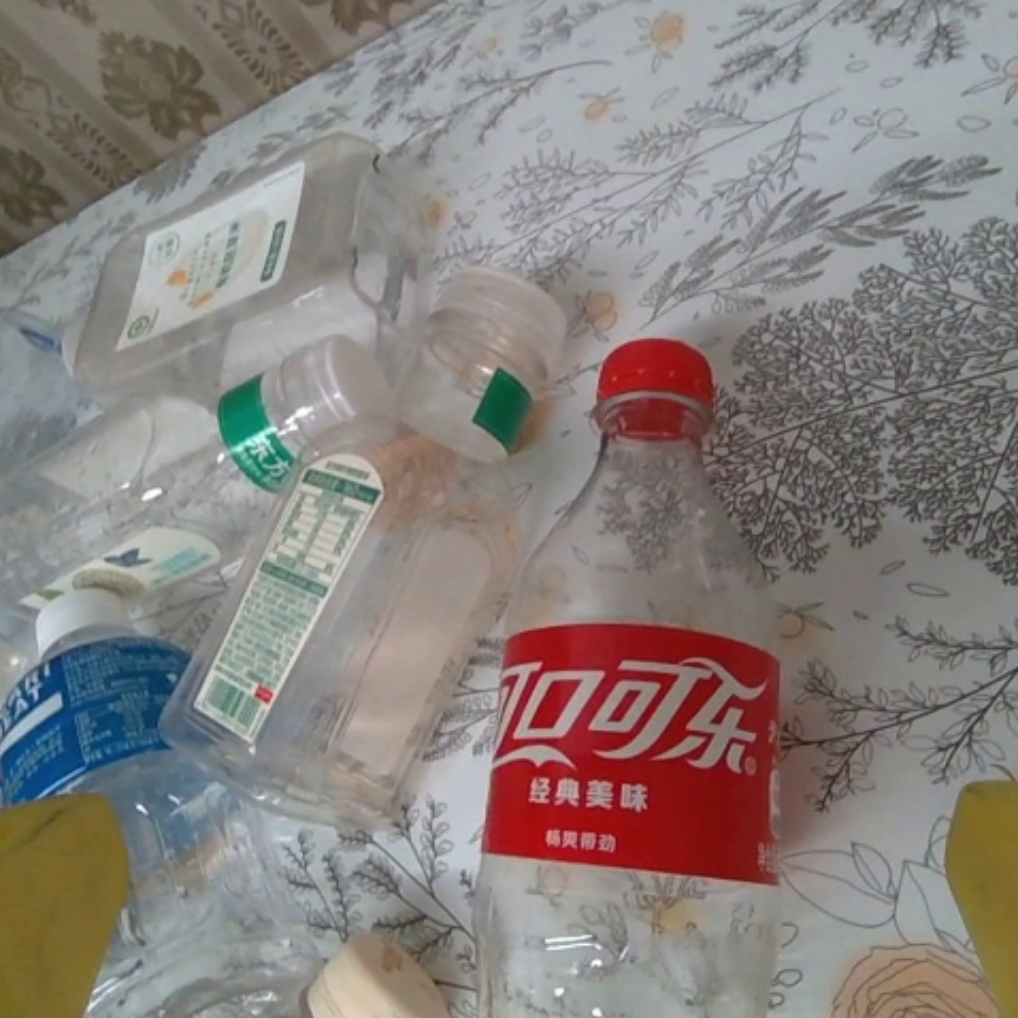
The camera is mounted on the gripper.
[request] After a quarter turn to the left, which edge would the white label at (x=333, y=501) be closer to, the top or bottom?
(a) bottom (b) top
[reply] (a) bottom
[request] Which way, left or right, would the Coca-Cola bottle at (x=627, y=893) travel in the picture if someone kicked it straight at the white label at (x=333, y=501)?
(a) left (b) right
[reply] (a) left
